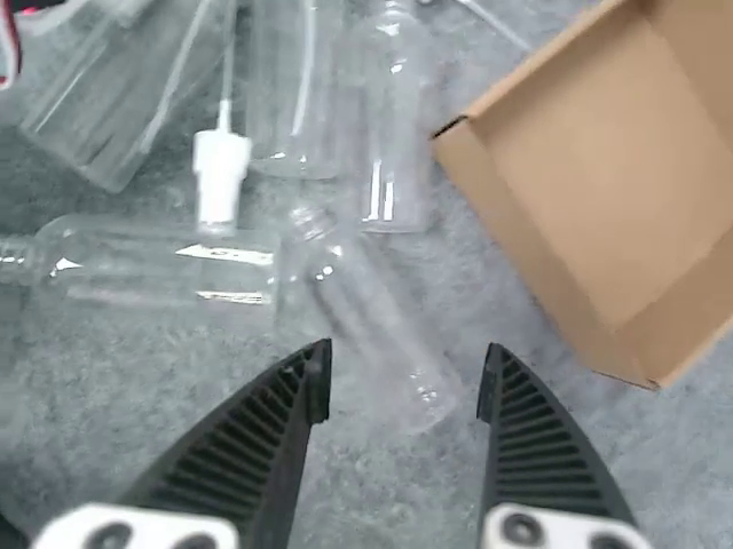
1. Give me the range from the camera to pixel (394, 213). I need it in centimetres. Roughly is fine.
27 cm
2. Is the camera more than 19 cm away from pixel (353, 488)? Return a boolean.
true
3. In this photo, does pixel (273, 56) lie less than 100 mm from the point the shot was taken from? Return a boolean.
false
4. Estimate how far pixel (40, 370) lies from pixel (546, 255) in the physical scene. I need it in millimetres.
236 mm
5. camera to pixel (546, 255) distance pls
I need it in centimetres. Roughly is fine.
24 cm
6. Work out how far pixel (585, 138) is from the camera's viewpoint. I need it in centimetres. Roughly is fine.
30 cm
